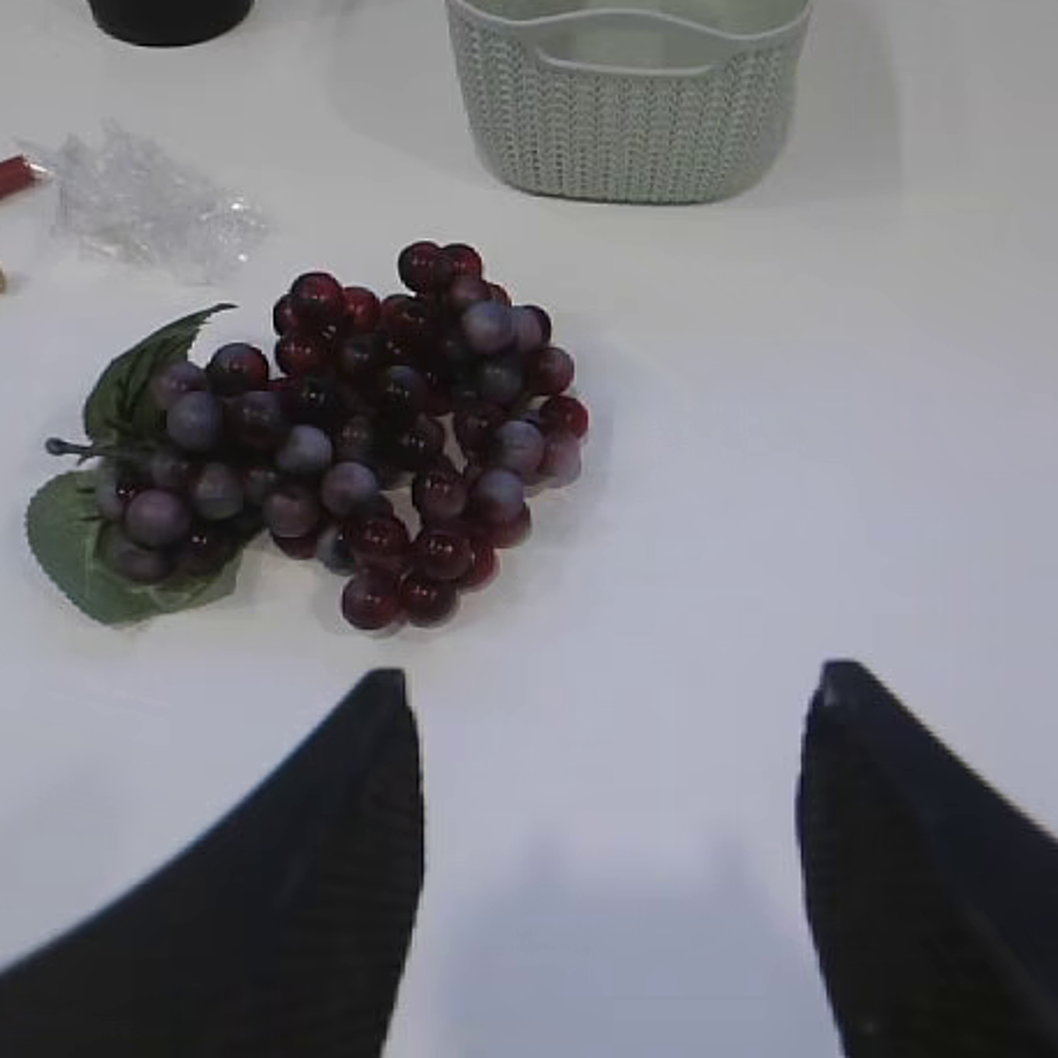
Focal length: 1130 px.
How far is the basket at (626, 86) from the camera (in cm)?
46.4
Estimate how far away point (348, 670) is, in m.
0.36
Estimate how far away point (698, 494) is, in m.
0.41
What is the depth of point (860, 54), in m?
0.59
